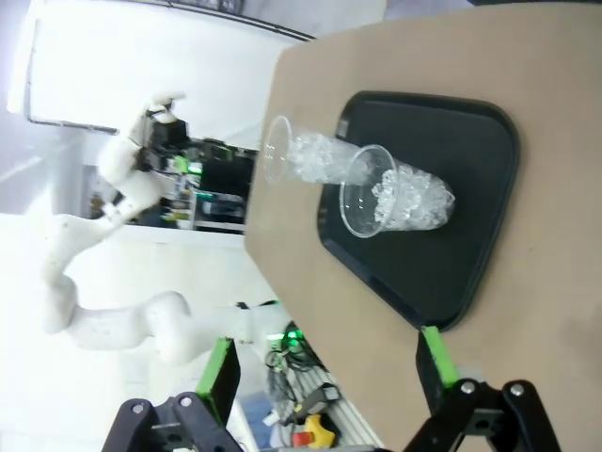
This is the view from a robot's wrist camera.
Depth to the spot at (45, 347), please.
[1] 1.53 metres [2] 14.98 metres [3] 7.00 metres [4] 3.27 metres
1
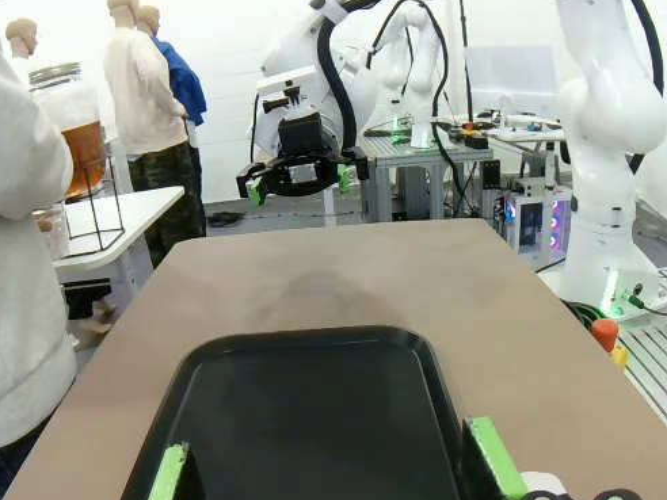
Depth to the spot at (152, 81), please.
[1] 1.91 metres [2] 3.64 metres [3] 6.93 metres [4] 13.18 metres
1
